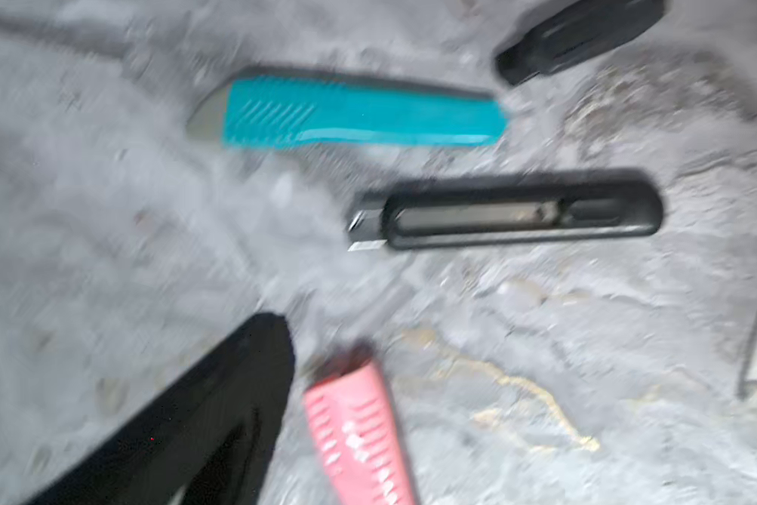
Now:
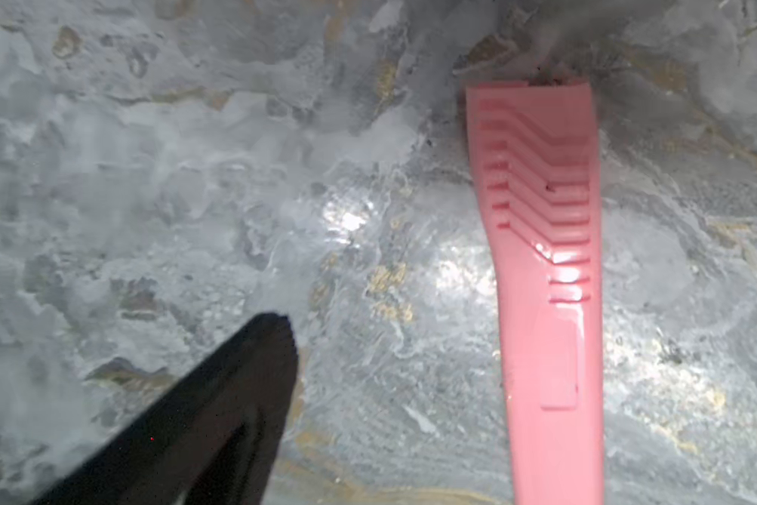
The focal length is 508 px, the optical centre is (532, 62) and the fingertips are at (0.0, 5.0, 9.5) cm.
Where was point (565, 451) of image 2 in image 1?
out of view
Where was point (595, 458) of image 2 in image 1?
out of view
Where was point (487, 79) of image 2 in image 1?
[319, 378]
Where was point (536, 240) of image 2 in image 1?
[361, 474]
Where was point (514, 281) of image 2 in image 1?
out of view
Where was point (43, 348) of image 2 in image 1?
out of view
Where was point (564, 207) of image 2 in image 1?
[372, 445]
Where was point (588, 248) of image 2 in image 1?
[392, 466]
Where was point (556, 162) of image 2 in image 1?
[362, 420]
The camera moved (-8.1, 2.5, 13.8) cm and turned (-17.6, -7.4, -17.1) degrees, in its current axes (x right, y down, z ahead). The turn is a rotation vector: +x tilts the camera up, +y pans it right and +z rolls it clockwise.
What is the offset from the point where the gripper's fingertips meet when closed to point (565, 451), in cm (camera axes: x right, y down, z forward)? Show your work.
In image 1: out of view, so can't triangulate
Depth by eye ~ 14.0 cm
Right of the camera ~ 0.9 cm
Down from the camera ~ 10.1 cm
From the fingertips = (right, down, depth) - fingertips = (0.9, 10.1, 14.0) - (0.0, 5.0, 9.5) = (0.9, 5.1, 4.5) cm
Between the fingers? no
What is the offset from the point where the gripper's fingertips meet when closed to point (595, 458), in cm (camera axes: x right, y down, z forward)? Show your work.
In image 1: out of view, so can't triangulate
Depth by eye ~ 14.2 cm
Right of the camera ~ 1.8 cm
Down from the camera ~ 10.4 cm
From the fingertips = (right, down, depth) - fingertips = (1.8, 10.4, 14.2) - (0.0, 5.0, 9.5) = (1.8, 5.4, 4.7) cm
Between the fingers? no
